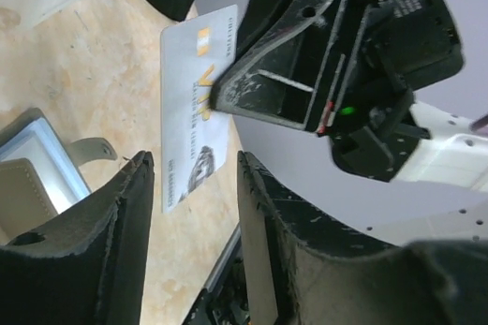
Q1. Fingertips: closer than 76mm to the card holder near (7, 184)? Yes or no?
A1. no

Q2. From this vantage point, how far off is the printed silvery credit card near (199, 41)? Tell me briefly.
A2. Close to 165mm.

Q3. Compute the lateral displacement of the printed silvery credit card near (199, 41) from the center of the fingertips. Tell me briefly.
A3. Something like 2mm to the right.

